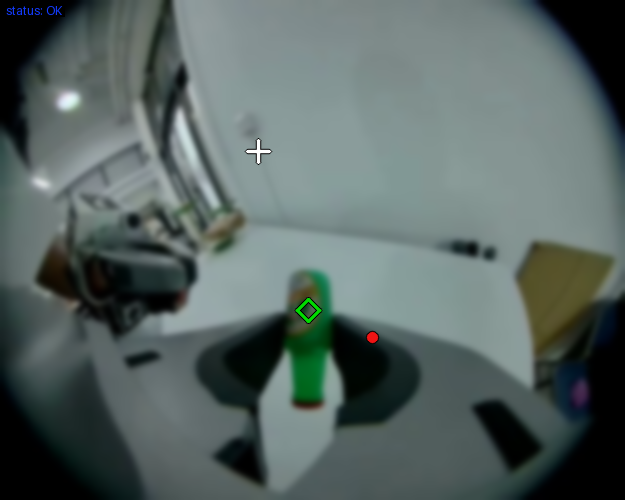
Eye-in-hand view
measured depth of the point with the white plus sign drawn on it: 60.4 centimeters.
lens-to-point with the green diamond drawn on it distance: 8.7 centimeters.
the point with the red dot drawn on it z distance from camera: 5.4 centimeters.
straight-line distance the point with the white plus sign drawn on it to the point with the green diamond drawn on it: 74.0 centimeters.
